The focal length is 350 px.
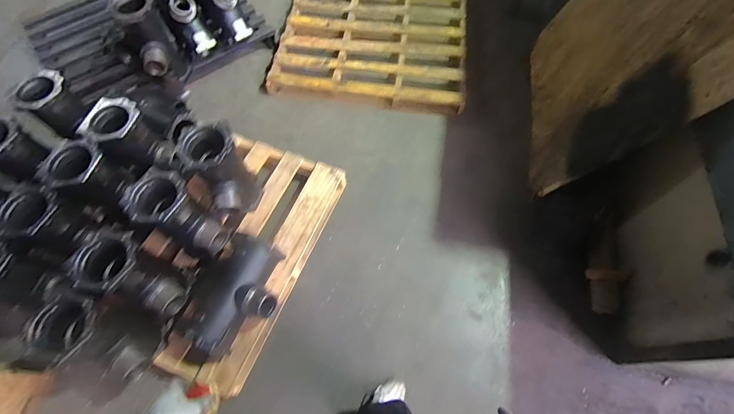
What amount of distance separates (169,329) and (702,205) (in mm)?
1924

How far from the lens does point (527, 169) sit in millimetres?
1777

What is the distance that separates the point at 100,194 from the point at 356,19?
5.450 feet

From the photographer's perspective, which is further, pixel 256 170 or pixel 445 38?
pixel 445 38

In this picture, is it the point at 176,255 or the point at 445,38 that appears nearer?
the point at 176,255

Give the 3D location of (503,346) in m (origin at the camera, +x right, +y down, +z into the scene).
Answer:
(0.553, 0.564, 1.423)

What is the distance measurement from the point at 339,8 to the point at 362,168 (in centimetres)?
109.6

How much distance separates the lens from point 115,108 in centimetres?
137.1

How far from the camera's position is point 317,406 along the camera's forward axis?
4.324 feet

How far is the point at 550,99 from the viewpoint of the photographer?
5.782 feet

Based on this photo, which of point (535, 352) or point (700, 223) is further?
point (535, 352)

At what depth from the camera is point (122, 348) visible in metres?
1.119

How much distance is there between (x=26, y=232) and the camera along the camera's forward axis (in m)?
1.163

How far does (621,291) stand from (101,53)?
2.987m

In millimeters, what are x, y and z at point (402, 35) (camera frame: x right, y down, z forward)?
(211, -1028, 2117)

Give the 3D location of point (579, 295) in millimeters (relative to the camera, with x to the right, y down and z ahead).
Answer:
(888, 370, 1469)

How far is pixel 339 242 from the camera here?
1.603 metres

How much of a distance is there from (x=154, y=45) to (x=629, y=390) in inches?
100.67

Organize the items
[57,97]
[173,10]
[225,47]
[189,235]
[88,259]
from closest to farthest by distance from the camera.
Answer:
[88,259]
[189,235]
[57,97]
[173,10]
[225,47]

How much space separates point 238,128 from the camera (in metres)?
1.915

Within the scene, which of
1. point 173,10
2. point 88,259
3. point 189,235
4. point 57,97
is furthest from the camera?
point 173,10

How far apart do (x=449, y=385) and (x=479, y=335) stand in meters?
0.228

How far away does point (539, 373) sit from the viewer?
1.334 metres
